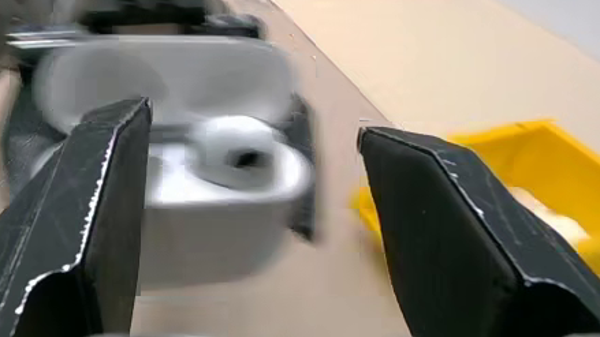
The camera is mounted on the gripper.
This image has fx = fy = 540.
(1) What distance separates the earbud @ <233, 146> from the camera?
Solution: ~10.7 cm
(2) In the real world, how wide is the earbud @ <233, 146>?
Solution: ~1.7 cm
